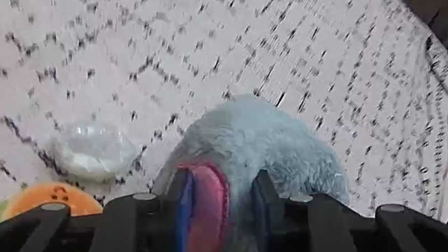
[request] If the white plastic bag near (92, 150) were slid sideways to the farther side edge of the photo, which edge would it reach, left or right?
[reply] right
[request] Suppose the white plastic bag near (92, 150) gets bumped rightward in the photo. Does that move it toward the centre?
[reply] yes
